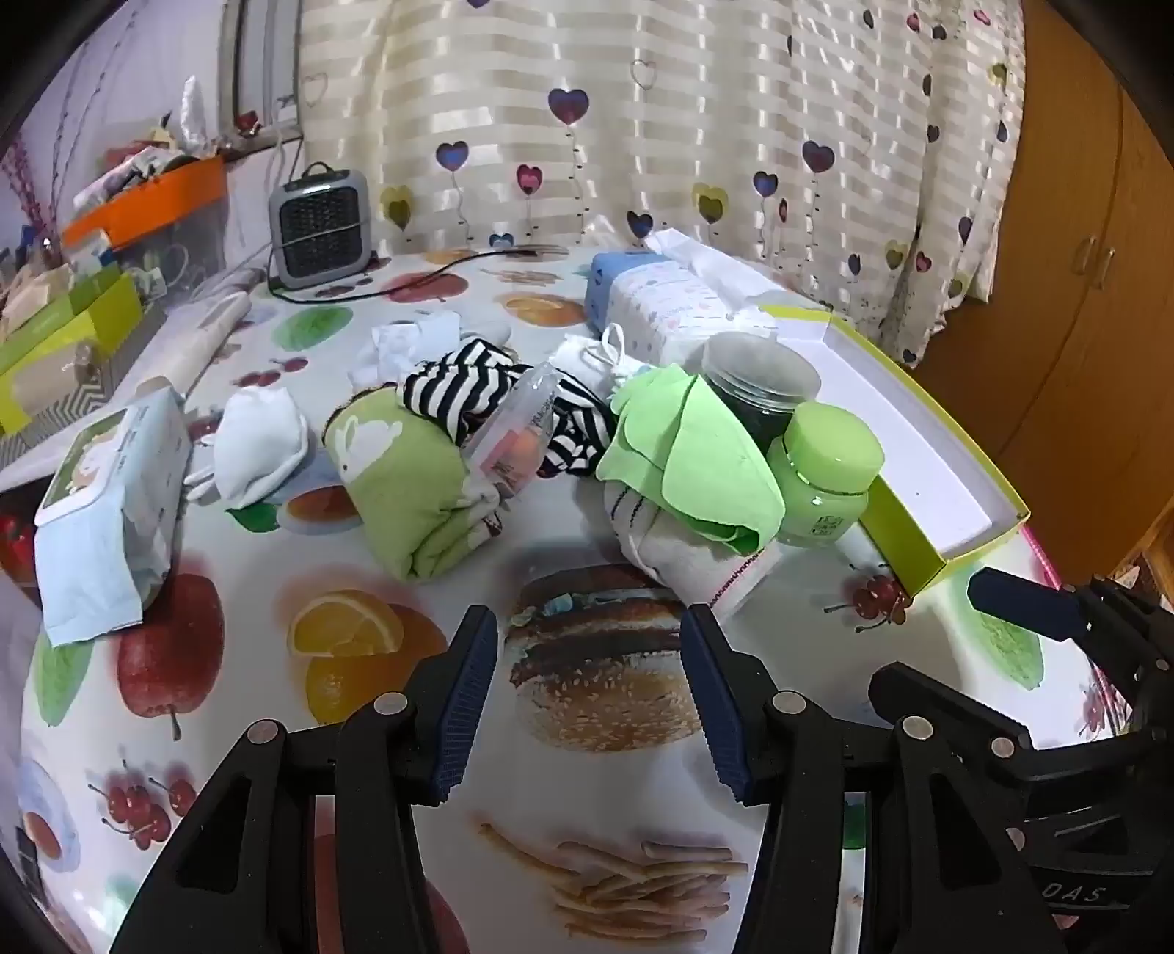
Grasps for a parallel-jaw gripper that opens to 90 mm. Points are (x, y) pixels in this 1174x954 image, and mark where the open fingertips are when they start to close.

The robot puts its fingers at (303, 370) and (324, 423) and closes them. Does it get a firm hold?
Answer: No

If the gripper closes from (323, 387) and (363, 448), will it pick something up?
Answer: No

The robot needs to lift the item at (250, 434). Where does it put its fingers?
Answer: [[203, 489], [321, 410]]

